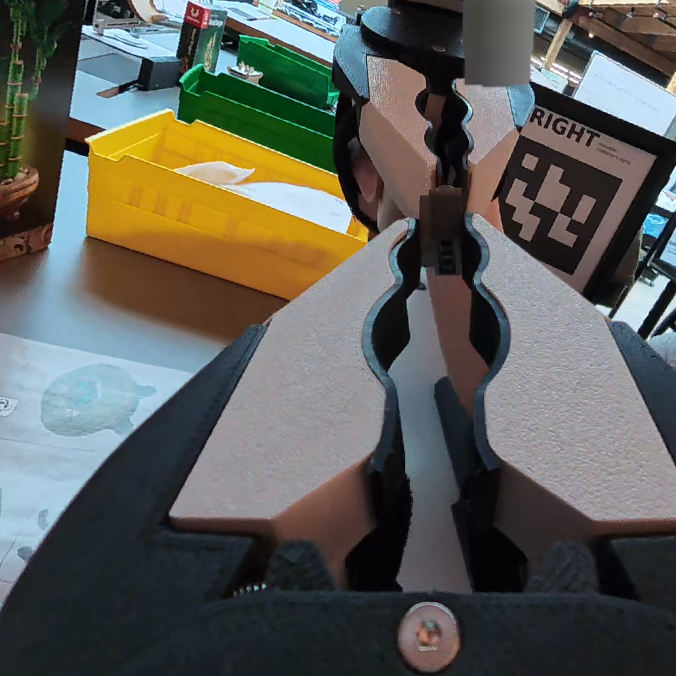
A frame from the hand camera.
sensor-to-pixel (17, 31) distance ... 16 inches
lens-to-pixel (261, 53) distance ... 58 inches
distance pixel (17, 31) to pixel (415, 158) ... 15 inches
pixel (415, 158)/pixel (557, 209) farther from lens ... Pixel (557, 209)
